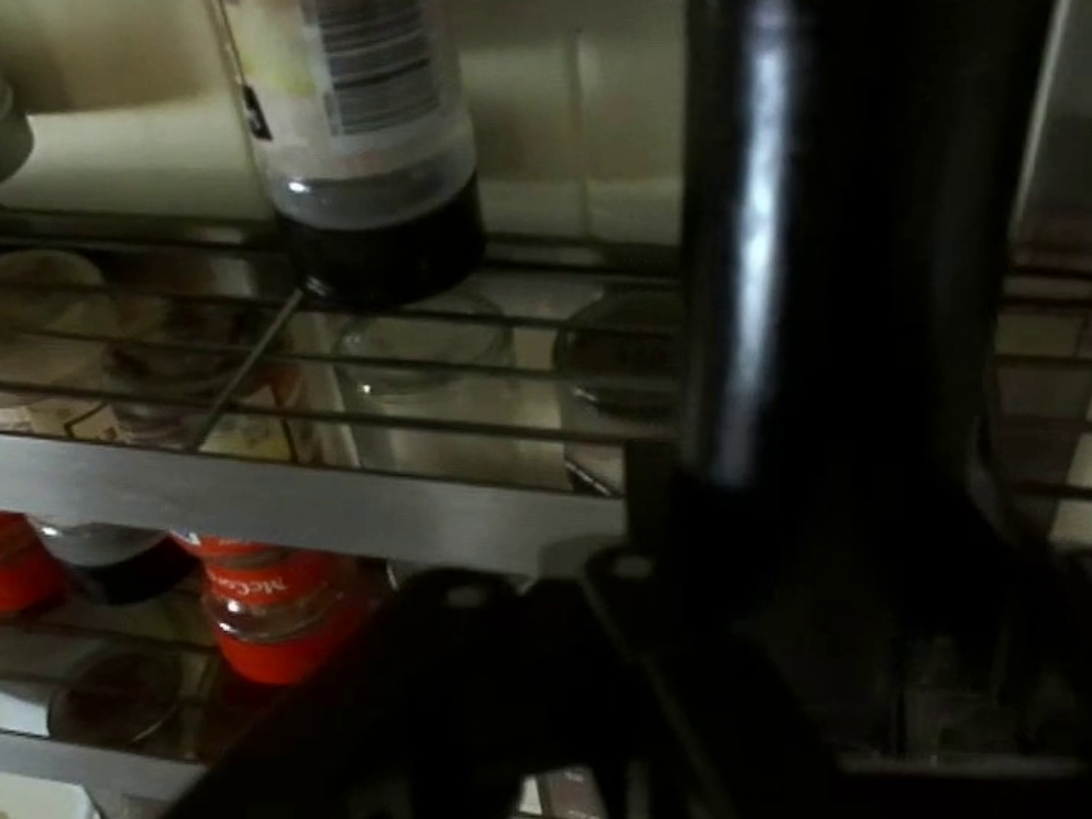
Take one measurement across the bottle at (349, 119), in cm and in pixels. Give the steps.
Actual size ~ 4.0 cm
Edges: (260, 144), (461, 89)
Size in the image = sqrt((461 - 260)**2 + (144 - 89)**2) = 208 px
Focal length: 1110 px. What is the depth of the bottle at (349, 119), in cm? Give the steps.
Depth = focal length * actual size / size in the image = 1110 * 4.0 / 208 = 21.3 cm
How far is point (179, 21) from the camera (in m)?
0.255
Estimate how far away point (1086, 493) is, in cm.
20.6
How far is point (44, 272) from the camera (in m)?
0.292
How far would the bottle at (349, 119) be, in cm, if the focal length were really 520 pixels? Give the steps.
Depth = focal length * actual size / size in the image = 520 * 4.0 / 208 = 10.0 cm
